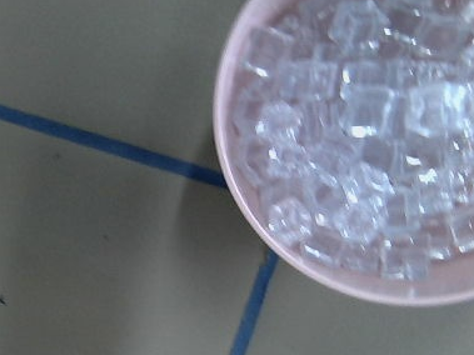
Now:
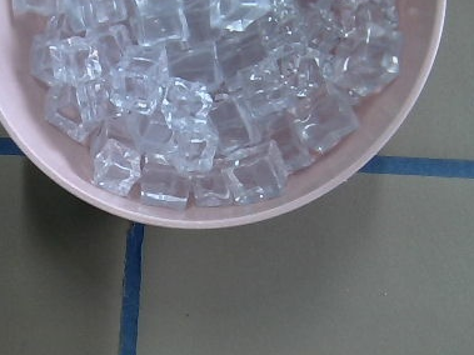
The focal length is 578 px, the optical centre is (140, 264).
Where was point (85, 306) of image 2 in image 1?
[207, 319]
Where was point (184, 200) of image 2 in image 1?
[336, 261]
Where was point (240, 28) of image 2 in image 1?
[426, 134]
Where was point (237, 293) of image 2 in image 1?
[339, 340]
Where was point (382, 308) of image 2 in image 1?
out of view
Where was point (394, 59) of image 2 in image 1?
out of view
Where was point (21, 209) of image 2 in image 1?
[173, 222]
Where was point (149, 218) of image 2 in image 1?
[321, 278]
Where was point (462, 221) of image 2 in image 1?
out of view
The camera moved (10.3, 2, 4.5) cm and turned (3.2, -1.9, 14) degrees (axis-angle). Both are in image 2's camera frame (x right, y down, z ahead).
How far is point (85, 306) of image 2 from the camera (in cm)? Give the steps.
Same point in image 1: (207, 319)
Lens distortion: small
Corrected for the turn = (207, 319) rotated by (-3.2, 1.9, -14) degrees = (242, 331)
Disparity in x = 242 − 85 = 157 px
Pixels from centre = 242 − 140 = 102 px
Depth = (focal length × move right − pixels from centre × move ahead) / disparity = (578 × 10.3 − 102 × 4.5) / 157 = (5953.4 − 459) / 157 = 5494.4 / 157 = 35.0 cm
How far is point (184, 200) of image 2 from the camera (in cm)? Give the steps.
Same point in image 1: (336, 261)
Lens distortion: small
Corrected for the turn = (336, 261) rotated by (-3.2, 1.9, -14) degrees = (355, 243)
Disparity in x = 355 − 184 = 171 px
Pixels from centre = 355 − 140 = 215 px
Depth = (focal length × move right − pixels from centre × move ahead) / disparity = (578 × 10.3 − 215 × 4.5) / 171 = (5953.4 − 967.5) / 171 = 4985.9 / 171 = 29.2 cm
